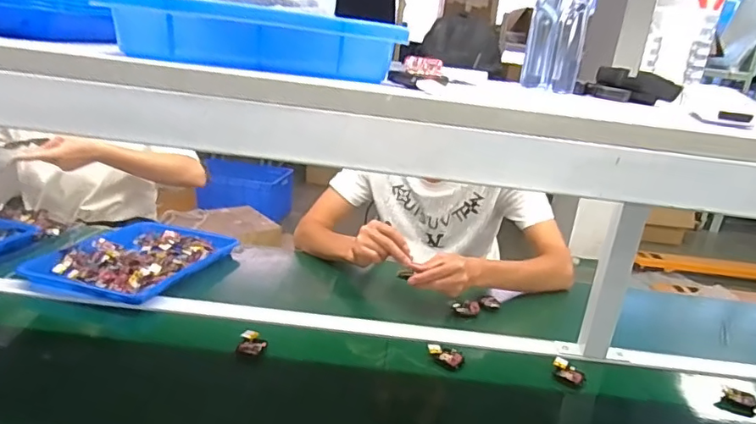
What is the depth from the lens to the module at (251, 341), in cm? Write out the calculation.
Opposite edges: (240, 336), (267, 345)
Physical size parallel to the image plane ≈ 4.3 cm
Apparent size = √((267 − 240)² + (345 − 336)²) = 28 px
Focal length ≈ 530 px
Depth = focal length × physical size ÷ apparent size = 530 × 4.3 ÷ 28 = 81.4 cm
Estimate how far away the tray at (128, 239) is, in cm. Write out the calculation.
Opposite edges: (16, 273), (239, 243)
Physical size parallel to the image plane ≈ 43.4 cm
Apparent size = √((239 − 16)² + (273 − 243)²) = 225 px
Depth = focal length × physical size ÷ apparent size = 530 × 43.4 ÷ 225 = 102.2 cm
